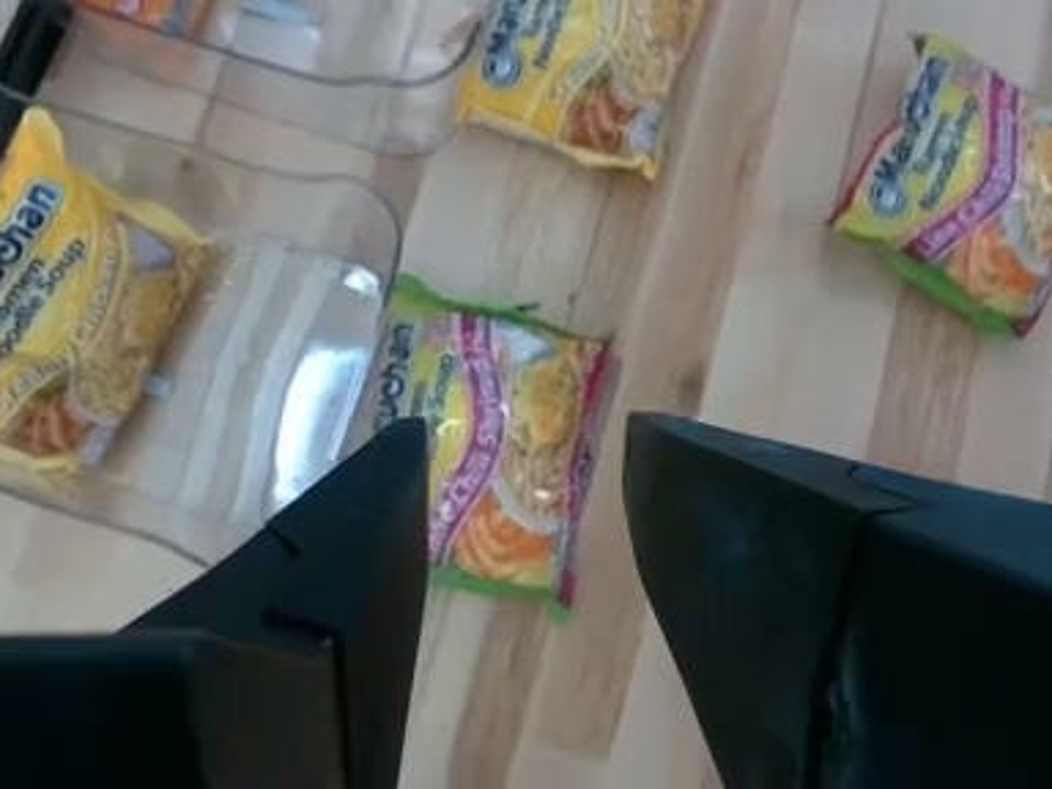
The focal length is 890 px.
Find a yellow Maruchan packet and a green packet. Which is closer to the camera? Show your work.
Yellow Maruchan packet: pixel (12, 379), depth ≈ 39.0 cm
Green packet: pixel (494, 373), depth ≈ 42.9 cm
Comparison: 39.0 < 42.9
Closer to the camera: yellow Maruchan packet
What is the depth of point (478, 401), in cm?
42.5
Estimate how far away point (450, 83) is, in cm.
50.2
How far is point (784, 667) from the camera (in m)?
0.07
